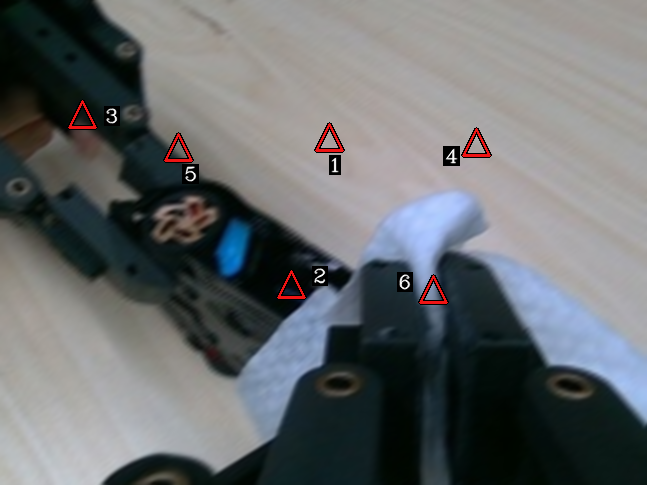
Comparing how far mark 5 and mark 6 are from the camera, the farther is mark 5.
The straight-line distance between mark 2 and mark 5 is 15.3 cm.
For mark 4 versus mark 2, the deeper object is mark 4.
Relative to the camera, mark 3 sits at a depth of 17.9 cm.
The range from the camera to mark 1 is 26.0 cm.
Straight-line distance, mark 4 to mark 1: 6.8 cm.
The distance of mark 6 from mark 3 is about 13.6 cm.
